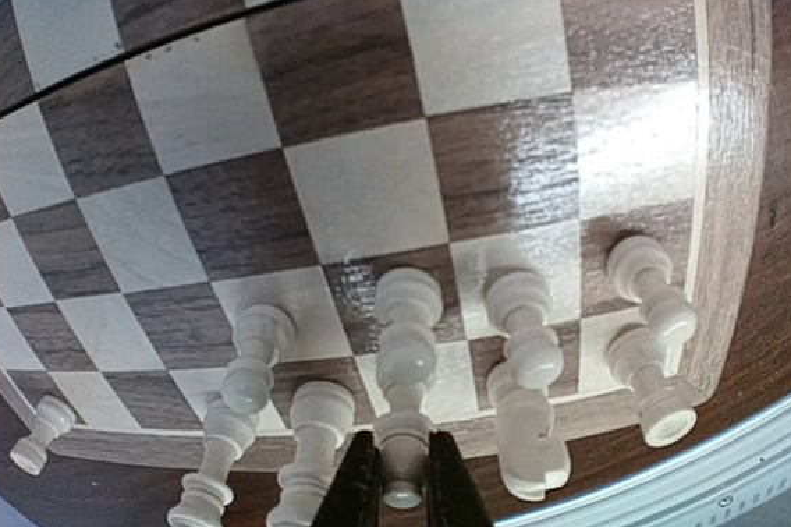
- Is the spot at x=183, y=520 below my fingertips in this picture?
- Yes.
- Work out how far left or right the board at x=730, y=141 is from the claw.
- Right by 0.078 meters.
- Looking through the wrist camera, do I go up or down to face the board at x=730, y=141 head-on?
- Up.
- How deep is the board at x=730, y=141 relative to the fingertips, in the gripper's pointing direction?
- Approx. 0.028 meters.
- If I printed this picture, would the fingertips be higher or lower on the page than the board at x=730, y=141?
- Lower.
